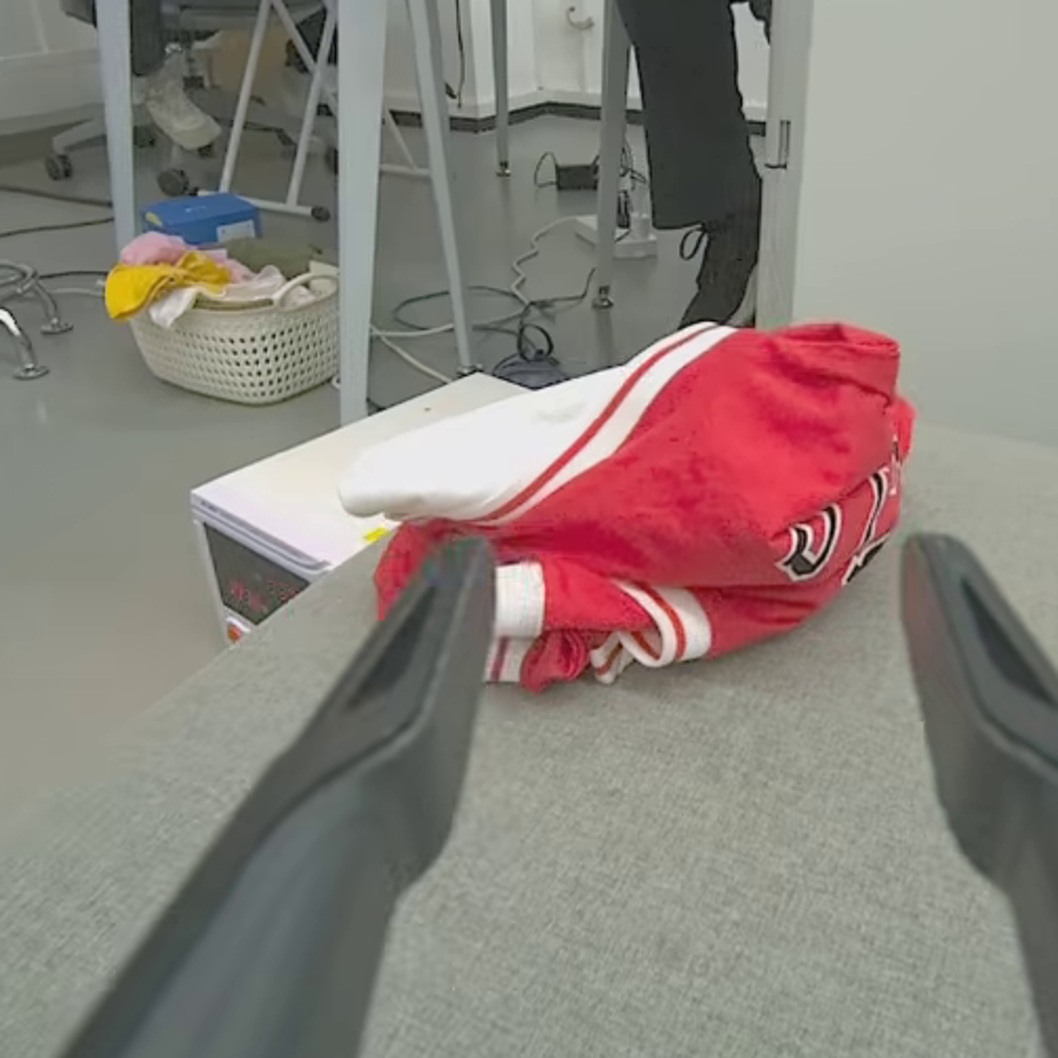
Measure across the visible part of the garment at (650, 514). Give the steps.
Physical size ≈ 10.0 cm
Edge pixels: (599, 372), (703, 659)
Size in the image = √((703 − 599)² + (659 − 372)²) = 305 px
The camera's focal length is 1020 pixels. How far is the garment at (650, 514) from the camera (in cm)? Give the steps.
Depth = focal length × physical size / size in the image = 1020 × 10.0 / 305 = 33.4 cm
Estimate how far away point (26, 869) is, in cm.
29.4
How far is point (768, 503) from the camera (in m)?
0.30
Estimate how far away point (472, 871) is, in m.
0.28
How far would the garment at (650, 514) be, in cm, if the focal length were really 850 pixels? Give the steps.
Depth = focal length × physical size / size in the image = 850 × 10.0 / 305 = 27.9 cm
